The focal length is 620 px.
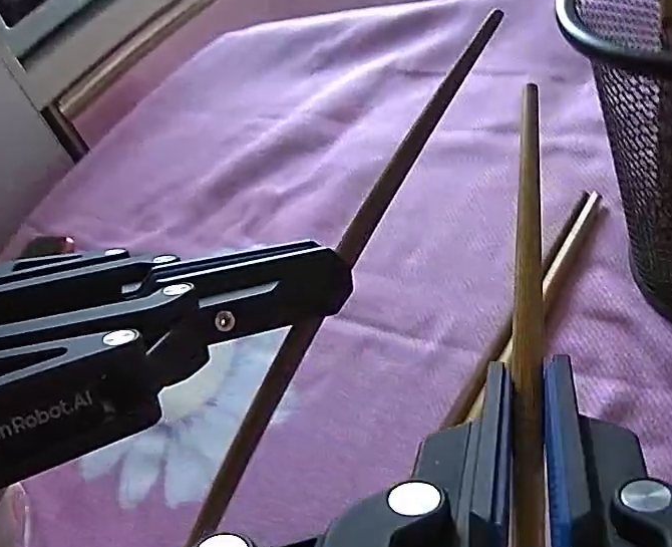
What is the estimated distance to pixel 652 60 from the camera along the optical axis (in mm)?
101

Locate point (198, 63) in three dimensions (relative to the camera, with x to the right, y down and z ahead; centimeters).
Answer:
(-13.2, -18.1, 52.5)

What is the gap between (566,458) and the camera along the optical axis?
81mm

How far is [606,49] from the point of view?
11.0 centimetres

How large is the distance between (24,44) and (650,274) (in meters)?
0.843

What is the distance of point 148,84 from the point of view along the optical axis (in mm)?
688

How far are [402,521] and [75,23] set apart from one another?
0.803m

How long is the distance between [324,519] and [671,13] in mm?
179

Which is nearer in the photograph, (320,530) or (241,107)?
(320,530)

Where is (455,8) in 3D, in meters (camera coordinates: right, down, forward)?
(0.068, -0.164, 0.352)

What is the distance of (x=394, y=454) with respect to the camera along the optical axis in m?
0.183

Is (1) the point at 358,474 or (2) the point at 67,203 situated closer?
(1) the point at 358,474

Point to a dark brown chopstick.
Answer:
(409, 148)

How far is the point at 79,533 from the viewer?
225 mm

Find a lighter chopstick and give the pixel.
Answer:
(530, 218)

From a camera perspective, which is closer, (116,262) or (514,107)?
(116,262)

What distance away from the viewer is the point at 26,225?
468 millimetres

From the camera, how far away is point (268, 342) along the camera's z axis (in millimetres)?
245

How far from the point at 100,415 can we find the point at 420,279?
147 millimetres
